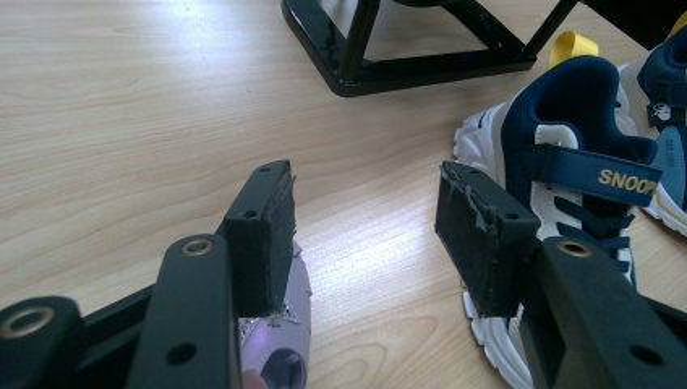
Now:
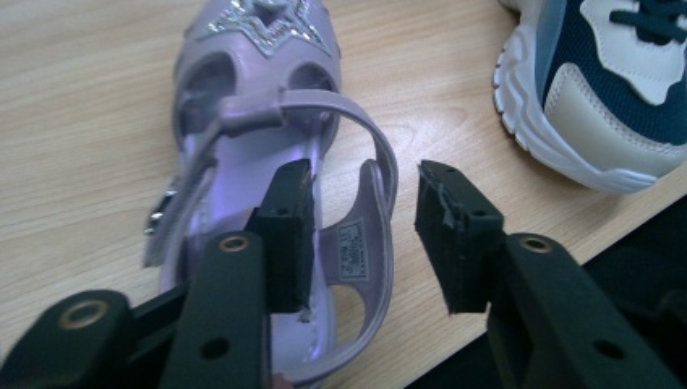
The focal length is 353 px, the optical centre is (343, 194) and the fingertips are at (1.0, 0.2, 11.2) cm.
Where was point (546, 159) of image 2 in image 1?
[513, 384]
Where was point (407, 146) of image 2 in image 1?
[378, 369]
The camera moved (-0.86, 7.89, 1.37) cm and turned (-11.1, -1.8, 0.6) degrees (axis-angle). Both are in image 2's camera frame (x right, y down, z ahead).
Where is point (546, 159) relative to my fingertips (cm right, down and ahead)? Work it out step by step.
In image 1: (513, 384)
Lens distortion: small
Without the rotation = (513, 384) rotated by (11.1, 1.8, -0.6) degrees = (514, 304)
Parallax in y = 304 - 159 = 145 px
Pixels from centre = 304 - 194 = 110 px
Depth = (focal length * move down - pixels from centre * move ahead) / parallax = (353 * 7.89 - 110 * 1.37) / 145 = (2785.17 - 150.7) / 145 = 2634.47 / 145 = 18.2 cm
Right of the camera = (x - centre x) * depth / focal length = (546 - 343) * 18.2 / 353 = 10.5 cm
Down from the camera = (y - centre y) * depth / focal length = (159 - 194) * 18.2 / 353 = -1.8 cm
Offset = (right, down, depth) - fingertips = (10.5, -1.8, 18.2) - (1.0, 0.2, 11.2) = (9.5, -2.0, 7.0) cm
Would the fingertips close on that exact spot? no
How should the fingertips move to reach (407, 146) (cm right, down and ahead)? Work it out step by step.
In image 1: (378, 369)
Lens distortion: small
Without the rotation = (378, 369) rotated by (11.1, 1.8, -0.6) degrees = (388, 290)
Parallax in y = 290 - 146 = 144 px
Pixels from centre = 290 - 194 = 96 px
Depth = (focal length * move down - pixels from centre * move ahead) / parallax = (353 * 7.89 - 96 * 1.37) / 144 = (2785.17 - 131.52) / 144 = 2653.65 / 144 = 18.4 cm
Right of the camera = (x - centre x) * depth / focal length = (407 - 343) * 18.4 / 353 = 3.3 cm
Down from the camera = (y - centre y) * depth / focal length = (146 - 194) * 18.4 / 353 = -2.5 cm
Offset = (right, down, depth) - fingertips = (3.3, -2.5, 18.4) - (1.0, 0.2, 11.2) = (2.3, -2.7, 7.2) cm
Would the fingertips close on that exact spot? no
